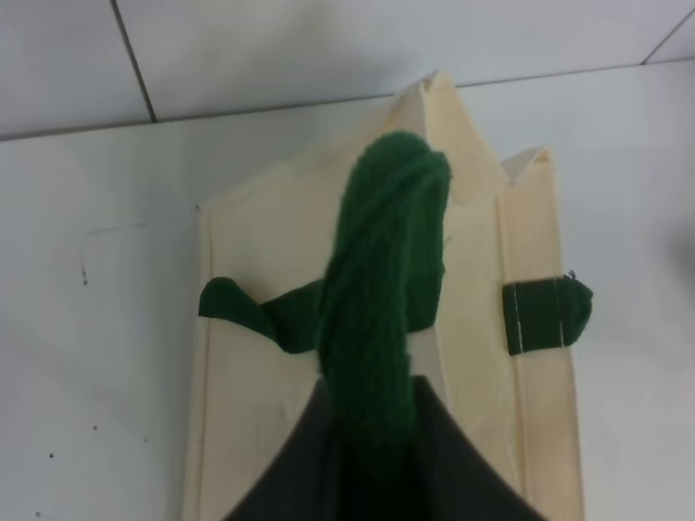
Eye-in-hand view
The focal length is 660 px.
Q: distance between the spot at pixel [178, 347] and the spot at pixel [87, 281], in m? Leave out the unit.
0.066
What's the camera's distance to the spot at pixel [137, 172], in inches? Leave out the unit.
16.1
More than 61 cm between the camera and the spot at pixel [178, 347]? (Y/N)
N
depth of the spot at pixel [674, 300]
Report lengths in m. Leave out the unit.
0.447
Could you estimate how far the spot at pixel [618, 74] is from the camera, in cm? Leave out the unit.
49.0
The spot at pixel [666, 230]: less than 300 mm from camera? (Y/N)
N
